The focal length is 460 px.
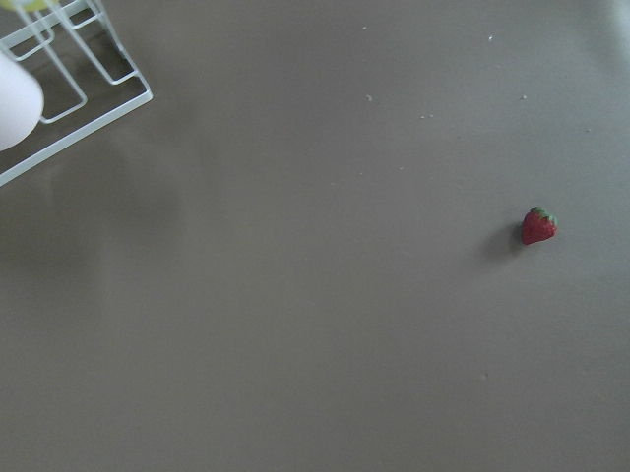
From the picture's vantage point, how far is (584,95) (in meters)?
0.52

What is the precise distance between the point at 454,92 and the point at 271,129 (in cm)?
20.6

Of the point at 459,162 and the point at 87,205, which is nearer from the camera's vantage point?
the point at 87,205

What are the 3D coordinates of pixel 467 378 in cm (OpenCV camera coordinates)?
(14.4, 13.2, 43.4)

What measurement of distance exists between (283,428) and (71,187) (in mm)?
304

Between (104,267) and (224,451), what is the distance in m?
0.20

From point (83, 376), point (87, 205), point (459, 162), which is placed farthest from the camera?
point (459, 162)

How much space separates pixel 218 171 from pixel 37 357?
0.770 feet

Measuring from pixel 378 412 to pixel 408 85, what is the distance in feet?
1.12

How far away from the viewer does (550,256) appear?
1.541 ft

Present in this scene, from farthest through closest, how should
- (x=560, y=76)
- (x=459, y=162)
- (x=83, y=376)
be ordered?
(x=560, y=76)
(x=459, y=162)
(x=83, y=376)

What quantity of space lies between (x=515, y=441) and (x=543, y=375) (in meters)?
0.07

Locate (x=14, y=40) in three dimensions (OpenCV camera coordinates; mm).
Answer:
(-308, -203, 464)

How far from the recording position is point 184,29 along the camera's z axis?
49.3cm

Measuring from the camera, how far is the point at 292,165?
1.535 ft

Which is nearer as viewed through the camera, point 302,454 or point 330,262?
point 302,454

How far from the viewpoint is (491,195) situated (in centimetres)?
48.0

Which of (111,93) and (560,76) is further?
(560,76)

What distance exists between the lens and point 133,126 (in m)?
0.46

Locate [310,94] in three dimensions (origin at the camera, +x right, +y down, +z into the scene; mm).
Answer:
(-5, -154, 488)

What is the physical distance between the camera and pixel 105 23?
479mm

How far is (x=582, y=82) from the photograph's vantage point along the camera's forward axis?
0.52m

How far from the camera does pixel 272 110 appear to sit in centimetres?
48.0
